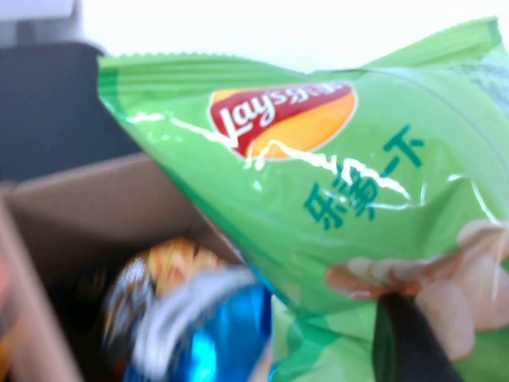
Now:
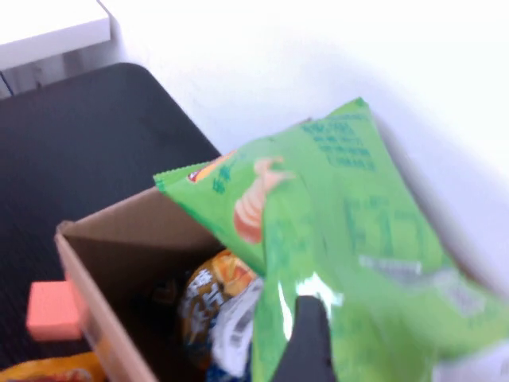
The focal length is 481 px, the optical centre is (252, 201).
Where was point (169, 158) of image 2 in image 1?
[115, 145]
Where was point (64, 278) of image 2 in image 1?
out of view
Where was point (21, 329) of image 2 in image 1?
out of view
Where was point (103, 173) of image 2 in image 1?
[43, 148]
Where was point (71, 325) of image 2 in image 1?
out of view
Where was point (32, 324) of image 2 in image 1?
out of view
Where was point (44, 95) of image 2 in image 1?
out of view
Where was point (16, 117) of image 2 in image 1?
out of view
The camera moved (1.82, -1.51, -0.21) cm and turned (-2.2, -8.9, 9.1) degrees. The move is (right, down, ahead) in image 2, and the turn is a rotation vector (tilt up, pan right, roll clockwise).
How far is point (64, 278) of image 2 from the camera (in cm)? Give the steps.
In image 1: out of view, so can't triangulate
Depth ≈ 42.5 cm
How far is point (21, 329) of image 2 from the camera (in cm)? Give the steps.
In image 1: out of view, so can't triangulate
Depth ≈ 39.4 cm
